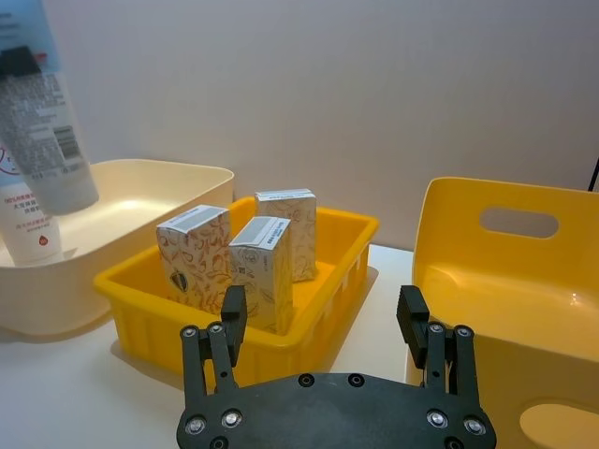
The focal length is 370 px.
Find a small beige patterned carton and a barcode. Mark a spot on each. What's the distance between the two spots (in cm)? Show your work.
Small beige patterned carton: at (260, 248), depth ≈ 27.1 cm
Barcode: at (65, 136), depth ≈ 29.7 cm
Difference in the image plane ≈ 18.5 cm
Depth difference = 29.7 - 27.1 = 2.6 cm
Distance = sqrt(difference in the image plane^2 + depth difference^2) = sqrt(18.5^2 + 2.6^2) = 18.7 cm
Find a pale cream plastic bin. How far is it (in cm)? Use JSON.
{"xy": [49, 299], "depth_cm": 30.6}
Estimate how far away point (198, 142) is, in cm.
58.7
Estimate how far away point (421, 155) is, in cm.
46.2
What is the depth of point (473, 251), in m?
0.435
